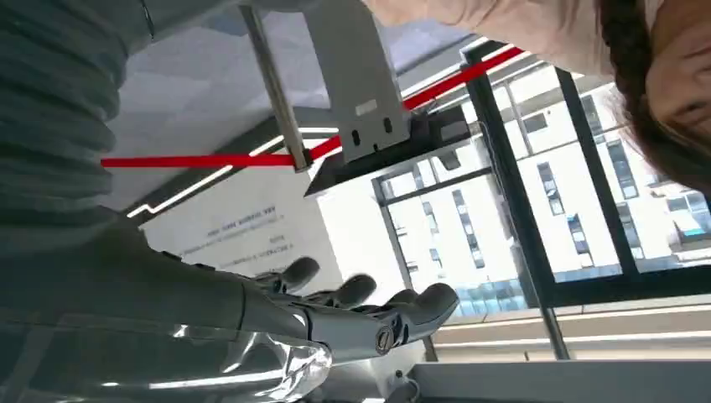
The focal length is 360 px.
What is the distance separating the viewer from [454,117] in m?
1.062

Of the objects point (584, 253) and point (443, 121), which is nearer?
point (443, 121)

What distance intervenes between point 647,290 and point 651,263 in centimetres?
22.9

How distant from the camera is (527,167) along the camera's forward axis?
3.220 metres

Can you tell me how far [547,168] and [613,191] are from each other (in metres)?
0.525

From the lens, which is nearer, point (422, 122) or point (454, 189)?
point (422, 122)

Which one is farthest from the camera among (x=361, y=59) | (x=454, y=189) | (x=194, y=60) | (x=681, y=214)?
(x=454, y=189)

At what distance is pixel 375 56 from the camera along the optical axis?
104.4 centimetres

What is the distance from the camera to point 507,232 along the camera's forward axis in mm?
3447

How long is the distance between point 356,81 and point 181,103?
187.5cm

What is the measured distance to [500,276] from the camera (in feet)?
11.583

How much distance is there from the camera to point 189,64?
6.692 ft

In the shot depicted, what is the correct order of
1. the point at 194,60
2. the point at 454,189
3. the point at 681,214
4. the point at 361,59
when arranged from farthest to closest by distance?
the point at 454,189 → the point at 681,214 → the point at 194,60 → the point at 361,59

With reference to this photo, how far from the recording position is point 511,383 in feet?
9.083

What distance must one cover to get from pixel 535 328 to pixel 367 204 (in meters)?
2.015

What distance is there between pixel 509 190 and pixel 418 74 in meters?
1.313

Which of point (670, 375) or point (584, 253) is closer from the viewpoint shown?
point (670, 375)

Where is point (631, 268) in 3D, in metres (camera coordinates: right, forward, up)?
(2.093, 2.731, -0.484)

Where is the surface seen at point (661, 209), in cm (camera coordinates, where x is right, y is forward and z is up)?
(236.0, 277.5, -3.8)

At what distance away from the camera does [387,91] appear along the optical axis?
3.378 feet

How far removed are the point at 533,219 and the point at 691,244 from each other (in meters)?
1.091

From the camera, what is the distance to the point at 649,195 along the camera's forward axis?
9.213 feet

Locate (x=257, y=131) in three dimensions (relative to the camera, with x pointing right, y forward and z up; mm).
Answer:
(-931, 3417, 689)
